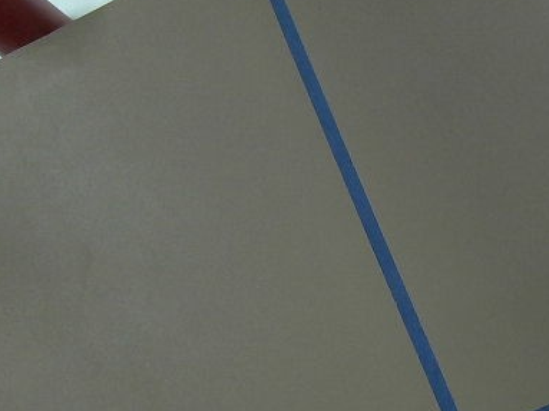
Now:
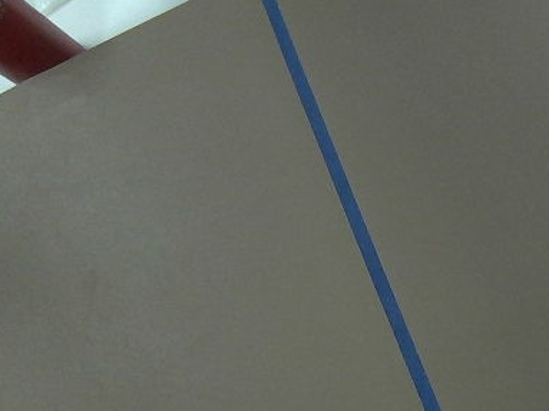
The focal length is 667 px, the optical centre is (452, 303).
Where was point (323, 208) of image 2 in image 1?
[322, 178]
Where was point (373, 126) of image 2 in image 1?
[372, 94]
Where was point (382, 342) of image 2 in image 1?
[384, 315]
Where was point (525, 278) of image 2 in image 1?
[531, 247]
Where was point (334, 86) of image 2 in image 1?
[332, 53]
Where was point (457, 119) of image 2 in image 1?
[460, 85]
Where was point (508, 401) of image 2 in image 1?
[515, 373]
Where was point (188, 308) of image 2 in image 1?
[185, 283]
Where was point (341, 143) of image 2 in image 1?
[340, 112]
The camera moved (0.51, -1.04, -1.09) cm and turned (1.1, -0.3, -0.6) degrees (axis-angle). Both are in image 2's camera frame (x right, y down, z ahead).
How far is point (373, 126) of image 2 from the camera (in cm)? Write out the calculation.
In image 1: (372, 94)
Lens distortion: small
With the camera's turn undone = (372, 94) rotated by (-1.1, 0.3, 0.6) degrees = (378, 107)
Parallax in y = 107 - 126 = -19 px
Pixels from centre = 107 - 303 = -196 px
Depth = (focal length × move down - pixels from centre × move ahead) / parallax = (667 × (-1.04) - (-196) × (-1.09)) / (-19) = (-693.68 - 213.64) / (-19) = -907.32 / (-19) = 47.8 cm
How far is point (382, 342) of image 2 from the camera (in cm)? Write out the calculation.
In image 1: (384, 315)
Lens distortion: small
With the camera's turn undone = (384, 315) rotated by (-1.1, 0.3, 0.6) degrees = (387, 327)
Parallax in y = 327 - 342 = -15 px
Pixels from centre = 327 - 303 = 24 px
Depth = (focal length × move down - pixels from centre × move ahead) / parallax = (667 × (-1.04) - 24 × (-1.09)) / (-15) = (-693.68 - (-26.16)) / (-15) = -667.52 / (-15) = 44.5 cm
